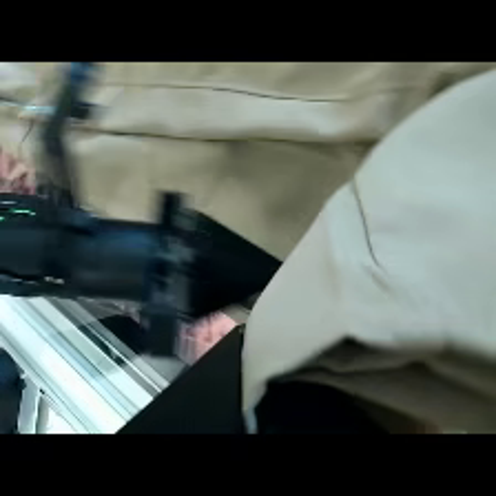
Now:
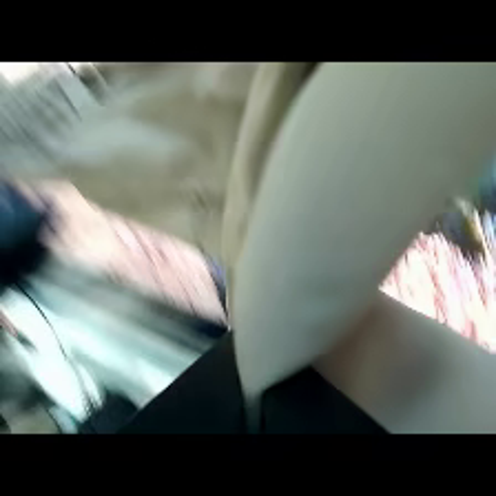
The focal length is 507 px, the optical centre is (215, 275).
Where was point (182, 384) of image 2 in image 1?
on the gripper
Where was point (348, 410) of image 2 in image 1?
on the gripper
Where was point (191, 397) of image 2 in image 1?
on the gripper
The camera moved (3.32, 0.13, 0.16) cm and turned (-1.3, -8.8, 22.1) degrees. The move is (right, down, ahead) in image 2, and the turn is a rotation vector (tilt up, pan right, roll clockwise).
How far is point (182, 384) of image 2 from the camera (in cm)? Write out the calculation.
Same point in image 1: it moves with the camera, so can't triangulate
Depth ≈ 12.5 cm
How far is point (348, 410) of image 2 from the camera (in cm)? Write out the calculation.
Same point in image 1: it moves with the camera, so can't triangulate
Depth ≈ 11.3 cm
